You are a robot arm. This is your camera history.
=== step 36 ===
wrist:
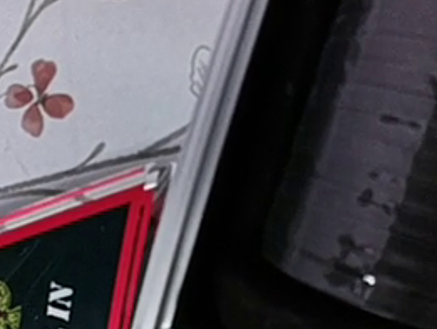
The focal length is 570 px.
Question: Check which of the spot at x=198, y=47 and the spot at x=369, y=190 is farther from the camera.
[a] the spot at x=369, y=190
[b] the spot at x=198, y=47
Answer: b

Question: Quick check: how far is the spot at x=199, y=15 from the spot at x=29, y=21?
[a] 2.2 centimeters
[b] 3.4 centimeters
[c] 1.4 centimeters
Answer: b

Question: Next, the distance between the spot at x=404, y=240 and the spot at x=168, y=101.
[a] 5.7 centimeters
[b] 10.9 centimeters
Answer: a

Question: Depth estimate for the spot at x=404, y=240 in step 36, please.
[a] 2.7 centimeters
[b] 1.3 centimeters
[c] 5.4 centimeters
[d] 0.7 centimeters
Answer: c

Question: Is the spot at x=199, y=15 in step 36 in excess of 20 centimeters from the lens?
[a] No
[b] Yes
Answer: a

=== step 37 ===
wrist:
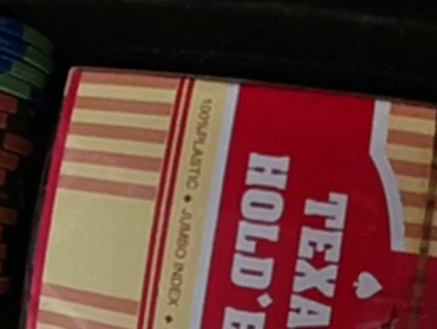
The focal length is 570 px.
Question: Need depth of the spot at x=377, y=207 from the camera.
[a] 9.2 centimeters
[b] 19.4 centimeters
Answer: a

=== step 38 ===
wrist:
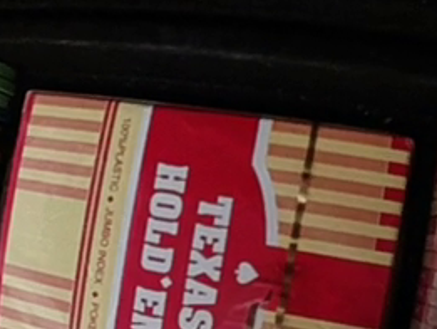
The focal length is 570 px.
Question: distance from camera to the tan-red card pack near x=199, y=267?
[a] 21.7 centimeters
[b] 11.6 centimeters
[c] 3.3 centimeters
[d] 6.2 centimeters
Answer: b

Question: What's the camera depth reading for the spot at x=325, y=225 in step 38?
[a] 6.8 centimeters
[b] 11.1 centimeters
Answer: b

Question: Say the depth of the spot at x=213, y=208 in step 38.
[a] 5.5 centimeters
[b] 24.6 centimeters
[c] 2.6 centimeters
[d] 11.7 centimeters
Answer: d

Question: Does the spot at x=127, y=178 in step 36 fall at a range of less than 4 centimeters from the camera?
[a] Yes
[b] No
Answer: b

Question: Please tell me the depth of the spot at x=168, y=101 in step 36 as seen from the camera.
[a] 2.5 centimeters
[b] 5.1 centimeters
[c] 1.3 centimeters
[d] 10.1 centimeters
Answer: d

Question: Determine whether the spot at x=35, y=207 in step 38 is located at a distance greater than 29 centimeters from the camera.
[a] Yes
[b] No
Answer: b

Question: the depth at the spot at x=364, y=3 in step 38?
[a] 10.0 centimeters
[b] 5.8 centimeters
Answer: a

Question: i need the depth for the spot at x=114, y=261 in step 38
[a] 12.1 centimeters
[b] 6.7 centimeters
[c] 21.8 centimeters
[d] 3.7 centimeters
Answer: a

